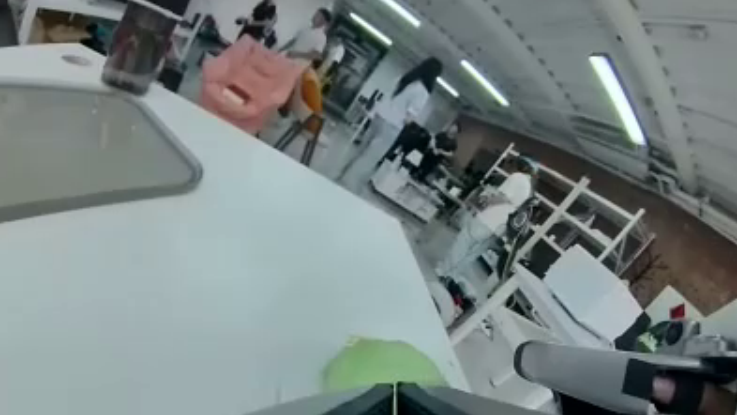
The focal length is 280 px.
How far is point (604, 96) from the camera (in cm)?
289.2
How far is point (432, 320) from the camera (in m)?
0.393
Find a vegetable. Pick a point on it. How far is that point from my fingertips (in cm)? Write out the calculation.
Where the fingertips would meet: at (414, 372), depth ~ 11.0 cm
Vegetable: at (381, 361), depth ~ 17.7 cm
Ahead = object depth - fingertip depth = 17.7 - 11.0 = 6.7 cm
Right of the fingertips ~ -1.7 cm
Down from the fingertips ~ 2.5 cm
Straight-line distance = sqrt(ahead**2 + right**2 + down**2) = sqrt(6.7**2 + (-1.7)**2 + 2.5**2) = 7.4 cm
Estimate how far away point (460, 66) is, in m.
4.582
